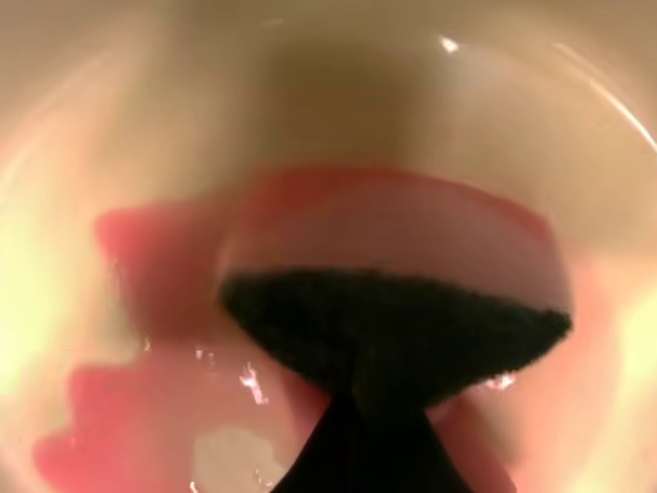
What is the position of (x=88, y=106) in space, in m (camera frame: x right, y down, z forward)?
(-0.052, -0.030, 0.102)

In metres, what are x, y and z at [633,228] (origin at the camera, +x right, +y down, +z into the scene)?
(0.071, -0.004, 0.096)

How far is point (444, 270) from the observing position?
0.322 feet

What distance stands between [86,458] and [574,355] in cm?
12.4

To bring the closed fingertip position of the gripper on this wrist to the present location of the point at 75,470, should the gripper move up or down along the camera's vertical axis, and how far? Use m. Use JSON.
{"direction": "down", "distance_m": 0.022}

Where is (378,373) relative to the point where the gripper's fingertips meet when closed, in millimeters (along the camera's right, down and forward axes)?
(3, -6, 4)

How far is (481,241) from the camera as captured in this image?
9.9cm

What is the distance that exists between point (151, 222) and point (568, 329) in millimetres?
102

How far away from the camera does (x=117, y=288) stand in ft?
0.362

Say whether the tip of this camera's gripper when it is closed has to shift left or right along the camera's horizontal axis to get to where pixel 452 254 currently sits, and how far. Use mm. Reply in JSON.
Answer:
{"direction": "right", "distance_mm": 19}

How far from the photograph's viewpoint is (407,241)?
99 mm

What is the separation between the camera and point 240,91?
0.321ft

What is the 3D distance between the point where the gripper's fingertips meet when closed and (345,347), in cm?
1.3

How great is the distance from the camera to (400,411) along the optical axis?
0.077 metres

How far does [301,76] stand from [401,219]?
3.8cm

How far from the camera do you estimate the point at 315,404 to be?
0.107m

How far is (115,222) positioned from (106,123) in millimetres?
22

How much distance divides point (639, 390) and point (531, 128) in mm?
71

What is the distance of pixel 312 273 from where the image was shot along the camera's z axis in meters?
0.100

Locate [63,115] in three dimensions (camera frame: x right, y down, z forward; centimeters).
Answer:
(-5.7, -2.8, 10.2)

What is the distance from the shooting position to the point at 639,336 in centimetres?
10.1
